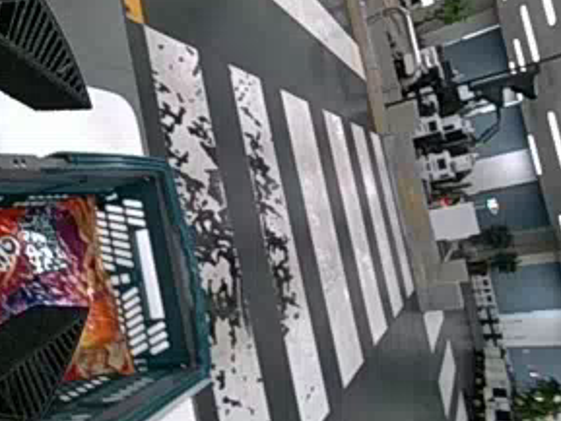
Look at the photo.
Estimate how far the surface at column 286, row 204 lies from the surface at column 191, row 16 in the physical scene.
=> 4.2 feet
What depth would a depth sensor at the camera report for the surface at column 358, row 64?
=> 19.4 feet
Which lies at a shorter distance from the camera: the surface at column 286, row 204 or the surface at column 191, row 16?
=> the surface at column 191, row 16
Please estimate how far the surface at column 377, row 346 lies from the surface at column 228, row 210.
=> 8.2 feet
Work out how far the surface at column 259, row 214 is from the camera's viewpoint.
=> 8.1 feet
How far back from the lens is the surface at column 228, row 210?
=> 7.1 feet
Tell me the distance from the viewpoint to the surface at column 377, row 346.
=> 13.1 feet
distance from the surface at column 259, row 214 to the surface at column 282, row 257?
=> 1.1 feet
